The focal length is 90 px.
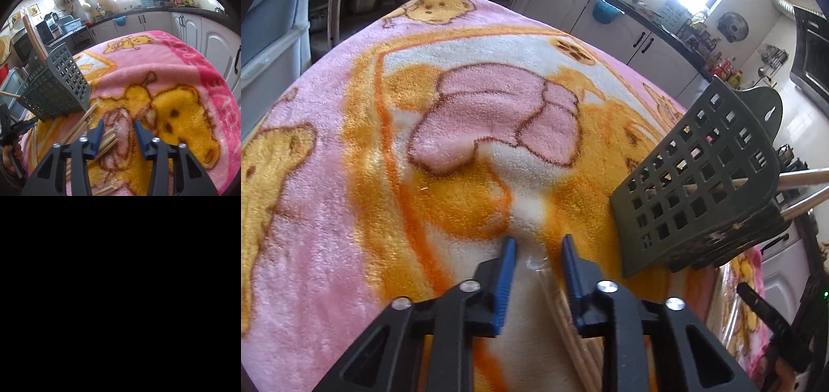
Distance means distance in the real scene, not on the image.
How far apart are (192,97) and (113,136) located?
13.5 cm

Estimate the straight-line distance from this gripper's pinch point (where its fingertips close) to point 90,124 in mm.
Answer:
54

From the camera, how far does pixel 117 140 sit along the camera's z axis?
0.116m

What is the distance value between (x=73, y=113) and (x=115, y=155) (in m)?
0.121

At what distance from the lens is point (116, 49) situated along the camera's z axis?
1.033ft

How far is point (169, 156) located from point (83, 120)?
139mm

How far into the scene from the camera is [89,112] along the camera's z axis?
0.154 meters

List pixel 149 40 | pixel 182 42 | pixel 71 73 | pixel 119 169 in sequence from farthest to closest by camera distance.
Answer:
pixel 149 40 → pixel 182 42 → pixel 71 73 → pixel 119 169

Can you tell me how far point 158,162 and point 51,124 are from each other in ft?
0.787

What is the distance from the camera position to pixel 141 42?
297mm

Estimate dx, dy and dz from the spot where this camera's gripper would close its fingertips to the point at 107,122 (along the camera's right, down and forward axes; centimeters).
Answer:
(-2.0, -0.1, 1.1)

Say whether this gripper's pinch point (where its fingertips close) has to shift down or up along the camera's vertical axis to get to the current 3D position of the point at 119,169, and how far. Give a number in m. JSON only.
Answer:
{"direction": "down", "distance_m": 0.051}

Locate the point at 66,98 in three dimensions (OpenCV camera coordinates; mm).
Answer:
(-89, -1, 138)

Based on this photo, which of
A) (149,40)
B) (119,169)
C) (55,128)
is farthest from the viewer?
(149,40)

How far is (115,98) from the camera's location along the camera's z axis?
0.164m

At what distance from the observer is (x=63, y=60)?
11.9 cm

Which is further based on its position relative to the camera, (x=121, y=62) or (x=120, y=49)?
(x=120, y=49)

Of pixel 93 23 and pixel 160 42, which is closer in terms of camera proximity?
pixel 160 42

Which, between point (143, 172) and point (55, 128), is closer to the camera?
point (143, 172)

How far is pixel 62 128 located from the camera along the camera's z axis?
0.161 meters

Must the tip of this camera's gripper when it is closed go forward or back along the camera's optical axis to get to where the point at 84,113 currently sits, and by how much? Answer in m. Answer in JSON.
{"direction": "forward", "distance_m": 0.036}

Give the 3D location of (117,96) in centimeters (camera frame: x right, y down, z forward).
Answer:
(-0.5, -0.6, 16.6)

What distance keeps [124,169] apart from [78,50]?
1.463 m

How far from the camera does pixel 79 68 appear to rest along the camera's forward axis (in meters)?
0.314

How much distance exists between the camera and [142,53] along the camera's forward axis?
0.779ft

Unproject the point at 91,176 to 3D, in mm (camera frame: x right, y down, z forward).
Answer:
(-40, 107, 90)

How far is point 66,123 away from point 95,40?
5.180ft
